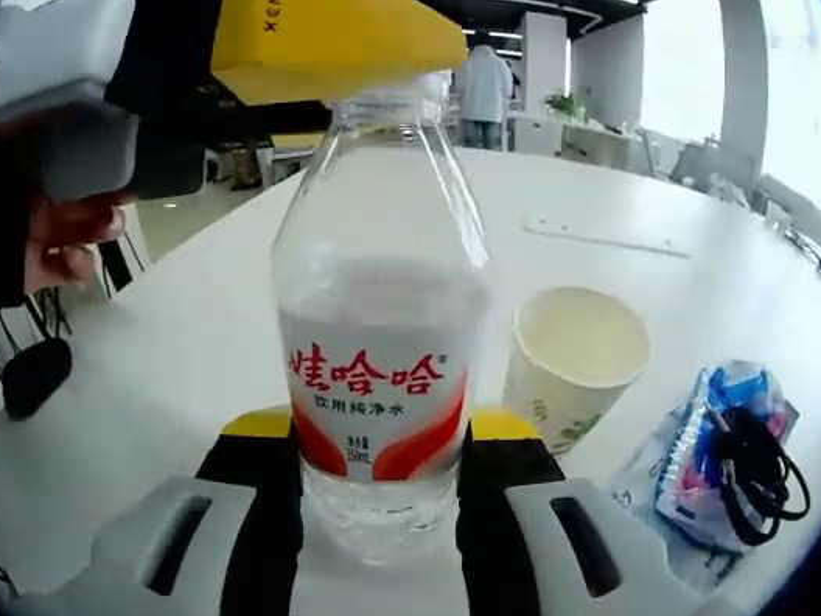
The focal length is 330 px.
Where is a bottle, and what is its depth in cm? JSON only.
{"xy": [381, 248], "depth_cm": 5.8}
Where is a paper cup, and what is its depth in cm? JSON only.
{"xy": [582, 341], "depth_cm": 14.7}
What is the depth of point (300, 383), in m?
0.068
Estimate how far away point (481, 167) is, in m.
0.708
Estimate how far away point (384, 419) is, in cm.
6.5
